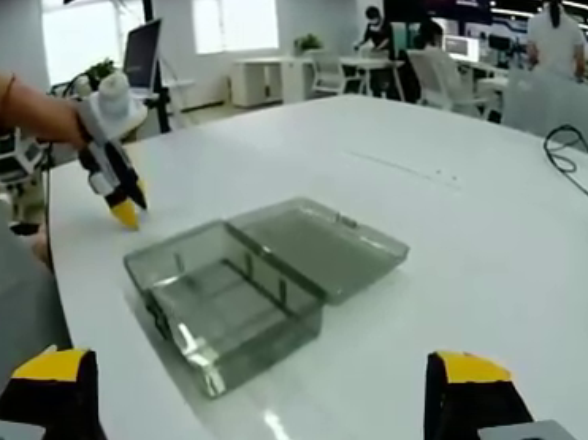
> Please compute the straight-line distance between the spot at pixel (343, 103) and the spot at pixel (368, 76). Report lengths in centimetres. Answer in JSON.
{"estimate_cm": 275.4}
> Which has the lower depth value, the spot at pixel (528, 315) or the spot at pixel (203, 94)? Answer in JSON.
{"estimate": "spot at pixel (528, 315)"}
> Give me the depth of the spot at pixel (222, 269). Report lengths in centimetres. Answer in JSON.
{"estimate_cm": 34.9}
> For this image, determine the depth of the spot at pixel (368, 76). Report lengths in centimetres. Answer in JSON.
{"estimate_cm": 352.7}
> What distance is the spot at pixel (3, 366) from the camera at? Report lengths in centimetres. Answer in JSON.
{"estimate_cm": 16.2}
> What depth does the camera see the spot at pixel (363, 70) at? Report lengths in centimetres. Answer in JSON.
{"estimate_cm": 353.1}
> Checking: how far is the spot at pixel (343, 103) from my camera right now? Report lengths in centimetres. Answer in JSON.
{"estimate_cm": 115.2}
